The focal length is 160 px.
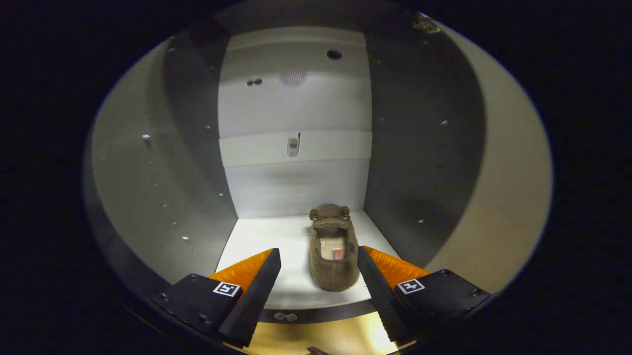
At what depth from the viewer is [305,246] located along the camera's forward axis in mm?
282

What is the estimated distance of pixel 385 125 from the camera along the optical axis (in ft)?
0.89

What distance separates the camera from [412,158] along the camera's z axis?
211 mm

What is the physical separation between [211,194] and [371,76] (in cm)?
44.0

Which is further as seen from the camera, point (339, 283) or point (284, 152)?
point (284, 152)

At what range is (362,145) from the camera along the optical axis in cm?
34.3

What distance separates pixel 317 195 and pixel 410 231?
0.755 feet

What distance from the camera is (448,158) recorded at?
141 millimetres

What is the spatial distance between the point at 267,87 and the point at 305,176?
0.25 meters

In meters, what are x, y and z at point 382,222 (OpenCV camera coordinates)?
(0.132, 0.092, 0.315)

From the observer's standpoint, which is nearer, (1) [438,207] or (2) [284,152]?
(1) [438,207]

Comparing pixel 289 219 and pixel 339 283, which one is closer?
pixel 339 283

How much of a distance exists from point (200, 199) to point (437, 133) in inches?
14.41

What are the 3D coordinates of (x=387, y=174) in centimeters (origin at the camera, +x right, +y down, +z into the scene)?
(12.9, -2.1, 28.8)

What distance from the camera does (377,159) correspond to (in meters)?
0.32

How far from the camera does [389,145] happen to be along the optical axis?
0.885ft

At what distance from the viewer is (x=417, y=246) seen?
197mm

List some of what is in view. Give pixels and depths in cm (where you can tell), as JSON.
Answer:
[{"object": "vent", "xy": [293, 78], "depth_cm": 26.7}, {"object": "open shoe cabinet", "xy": [296, 113], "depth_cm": 30.2}, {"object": "yellowish floor", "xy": [321, 337]}, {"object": "small metal fitting", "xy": [293, 145], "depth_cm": 32.7}]
